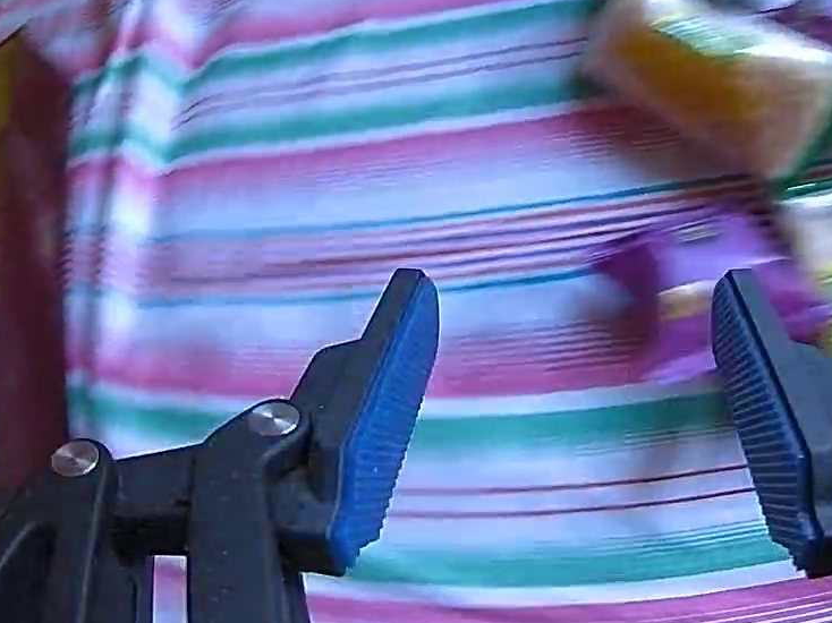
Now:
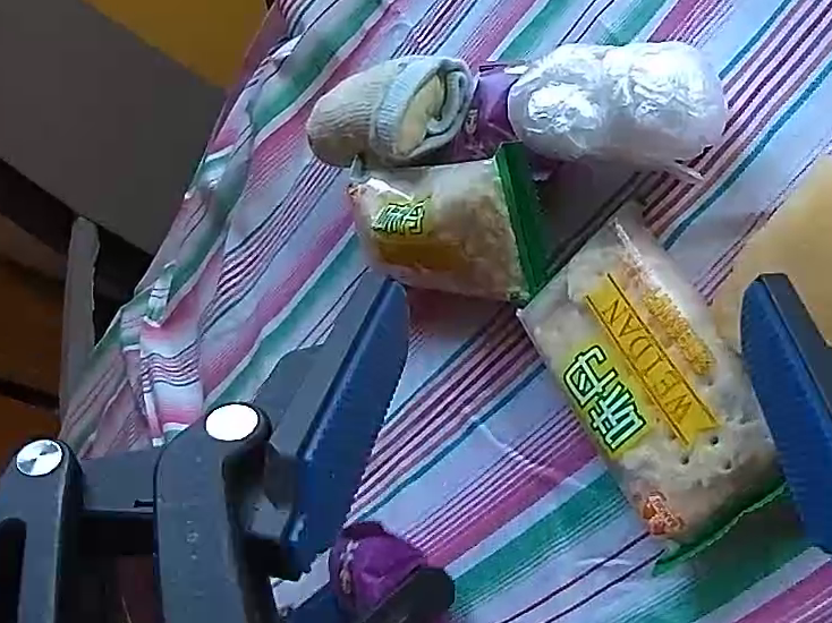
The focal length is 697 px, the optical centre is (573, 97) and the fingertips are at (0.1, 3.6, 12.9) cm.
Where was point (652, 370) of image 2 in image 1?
out of view
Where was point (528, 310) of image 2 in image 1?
[795, 203]
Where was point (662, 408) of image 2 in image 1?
out of view
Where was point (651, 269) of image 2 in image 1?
out of view
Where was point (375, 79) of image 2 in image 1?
out of view
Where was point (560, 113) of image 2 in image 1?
out of view
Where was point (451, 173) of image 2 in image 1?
[782, 37]
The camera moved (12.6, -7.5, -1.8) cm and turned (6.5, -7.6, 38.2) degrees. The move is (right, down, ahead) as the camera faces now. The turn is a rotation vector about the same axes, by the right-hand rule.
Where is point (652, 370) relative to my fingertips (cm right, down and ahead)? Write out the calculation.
Match in image 1: out of view, so can't triangulate
Depth ≈ 17.9 cm
Right of the camera ≈ 2.2 cm
Down from the camera ≈ 7.5 cm
From the fingertips = (right, down, depth) − fingertips = (2.2, 7.5, 17.9) − (0.1, 3.6, 12.9) = (2.1, 3.9, 5.0) cm
If I closed now, would that point be between the fingertips? no
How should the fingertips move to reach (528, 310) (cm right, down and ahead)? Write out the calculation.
Match in image 1: (795, 203)
Lens distortion: small
Corrected for the turn = (795, 203) rotated by (-6.5, 7.6, -38.2) degrees = (945, 84)
Parallax in x = 945 − 528 = 417 px
Pixels from centre = 945 − 573 = 372 px
Depth = (focal length × move right − pixels from centre × move ahead) / parallax = (697 × 12.6 − 372 × (-1.8)) / 417 = (8782.2 − (-669.6)) / 417 = 9451.8 / 417 = 22.7 cm
Right of the camera ≈ -1.5 cm
Down from the camera ≈ 7.2 cm
From the fingertips = (right, down, depth) − fingertips = (-1.5, 7.2, 22.7) − (0.1, 3.6, 12.9) = (-1.6, 3.6, 9.8) cm
If I closed now, would that point be between the fingertips? no
